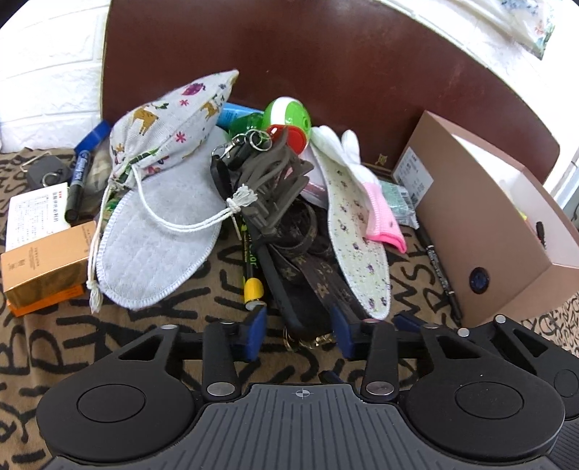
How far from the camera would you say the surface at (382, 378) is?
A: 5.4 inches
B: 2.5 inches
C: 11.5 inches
B
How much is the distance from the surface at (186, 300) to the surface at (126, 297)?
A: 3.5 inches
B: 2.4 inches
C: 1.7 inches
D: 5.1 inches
C
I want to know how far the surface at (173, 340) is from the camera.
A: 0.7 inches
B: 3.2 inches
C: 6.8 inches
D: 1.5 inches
B
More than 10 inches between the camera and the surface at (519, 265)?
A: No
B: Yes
A
